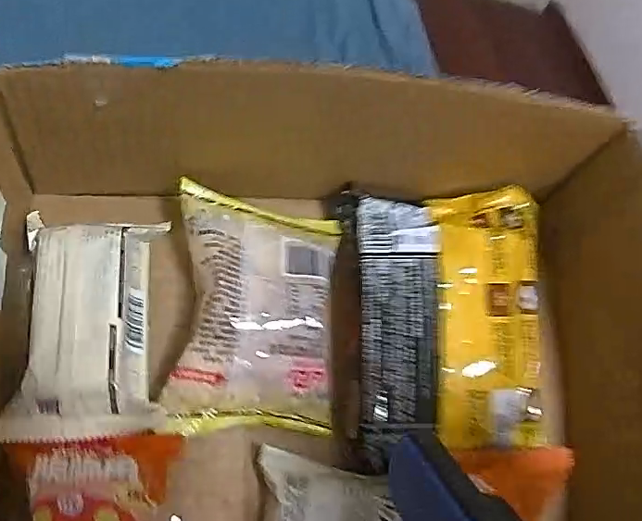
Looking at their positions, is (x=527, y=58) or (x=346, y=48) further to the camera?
(x=527, y=58)

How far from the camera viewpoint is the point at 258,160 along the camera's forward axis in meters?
0.282

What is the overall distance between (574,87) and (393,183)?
193.9 cm

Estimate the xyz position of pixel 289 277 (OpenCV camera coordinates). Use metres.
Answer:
(-0.015, 0.008, 0.266)

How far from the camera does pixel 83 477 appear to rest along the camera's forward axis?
0.693 ft

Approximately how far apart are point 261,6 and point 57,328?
0.779 metres

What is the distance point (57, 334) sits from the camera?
227mm

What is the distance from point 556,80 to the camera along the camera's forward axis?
1885 mm

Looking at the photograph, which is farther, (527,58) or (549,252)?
(527,58)

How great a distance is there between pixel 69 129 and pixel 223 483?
18.2 centimetres

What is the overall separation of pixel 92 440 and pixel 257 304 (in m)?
0.096

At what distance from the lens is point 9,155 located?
0.236 meters

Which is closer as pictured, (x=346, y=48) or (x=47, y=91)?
(x=47, y=91)

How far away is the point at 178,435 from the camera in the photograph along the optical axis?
245mm

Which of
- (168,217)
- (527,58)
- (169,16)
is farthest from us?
(527,58)

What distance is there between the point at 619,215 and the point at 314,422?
0.671 feet

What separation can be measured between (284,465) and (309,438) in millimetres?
21

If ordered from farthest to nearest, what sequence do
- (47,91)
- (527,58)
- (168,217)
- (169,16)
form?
(527,58) → (169,16) → (168,217) → (47,91)

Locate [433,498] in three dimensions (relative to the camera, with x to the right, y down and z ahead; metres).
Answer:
(0.022, 0.041, 0.094)

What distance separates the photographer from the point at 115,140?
24.7cm

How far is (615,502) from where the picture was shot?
0.271 metres

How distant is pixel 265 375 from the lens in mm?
252

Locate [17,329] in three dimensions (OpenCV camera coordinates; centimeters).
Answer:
(-14.8, 3.5, 25.1)
